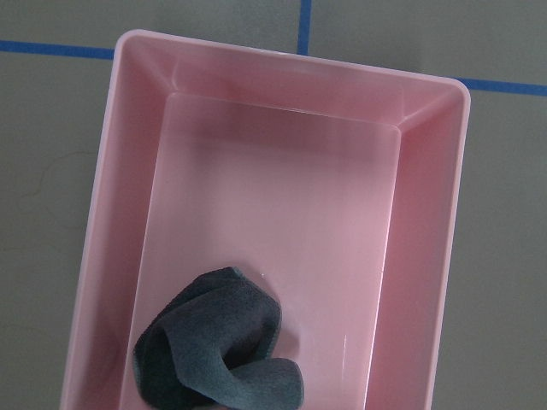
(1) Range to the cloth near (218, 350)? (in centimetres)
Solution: Approximately 27.9 cm.
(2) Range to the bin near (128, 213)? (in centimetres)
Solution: Approximately 31.9 cm.
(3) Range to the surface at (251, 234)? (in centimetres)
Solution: Approximately 36.6 cm.
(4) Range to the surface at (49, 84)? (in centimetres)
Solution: Approximately 36.5 cm.
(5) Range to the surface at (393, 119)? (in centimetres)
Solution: Approximately 35.4 cm.
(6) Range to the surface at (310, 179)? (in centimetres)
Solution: Approximately 36.9 cm.
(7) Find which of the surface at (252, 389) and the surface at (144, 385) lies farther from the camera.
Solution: The surface at (144, 385).
